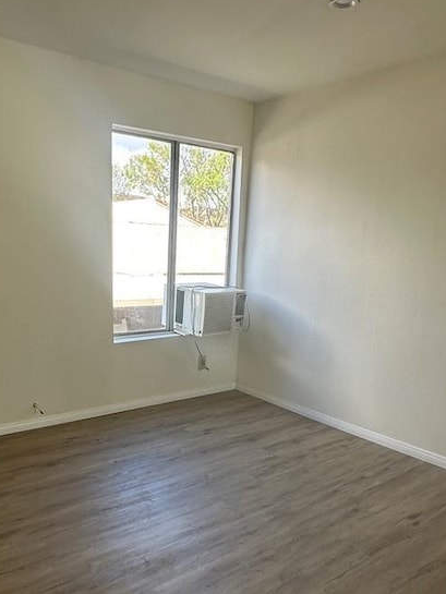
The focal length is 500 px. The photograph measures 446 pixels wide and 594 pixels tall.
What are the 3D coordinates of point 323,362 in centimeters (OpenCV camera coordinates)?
(75, 50, 377)

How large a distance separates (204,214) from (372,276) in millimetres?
1452

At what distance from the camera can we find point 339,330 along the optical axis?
12.0 feet

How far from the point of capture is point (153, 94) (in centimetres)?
365

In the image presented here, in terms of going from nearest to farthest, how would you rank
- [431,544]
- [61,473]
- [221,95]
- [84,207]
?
[431,544]
[61,473]
[84,207]
[221,95]

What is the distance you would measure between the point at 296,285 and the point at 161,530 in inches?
90.2

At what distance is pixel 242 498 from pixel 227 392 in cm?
187

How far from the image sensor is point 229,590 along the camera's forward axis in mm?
1800

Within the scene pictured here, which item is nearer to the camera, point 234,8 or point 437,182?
point 234,8

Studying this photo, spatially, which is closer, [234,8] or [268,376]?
[234,8]

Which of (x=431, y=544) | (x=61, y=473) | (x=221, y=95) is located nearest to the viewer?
(x=431, y=544)

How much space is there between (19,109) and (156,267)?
4.63ft

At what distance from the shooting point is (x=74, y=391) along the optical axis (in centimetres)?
347

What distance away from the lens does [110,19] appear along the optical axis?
2676mm

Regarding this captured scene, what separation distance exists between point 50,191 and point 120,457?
1.74 metres

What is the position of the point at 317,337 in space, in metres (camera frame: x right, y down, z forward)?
(0.71, 0.32, 3.81)

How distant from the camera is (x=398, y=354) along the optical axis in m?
3.30

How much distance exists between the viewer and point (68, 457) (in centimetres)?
287

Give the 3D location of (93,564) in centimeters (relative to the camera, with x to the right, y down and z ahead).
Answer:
(-53, 109, 189)

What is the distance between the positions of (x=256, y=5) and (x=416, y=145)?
132cm

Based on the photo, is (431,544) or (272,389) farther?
(272,389)

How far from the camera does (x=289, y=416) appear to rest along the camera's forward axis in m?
3.83

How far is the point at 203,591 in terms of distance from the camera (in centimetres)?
178
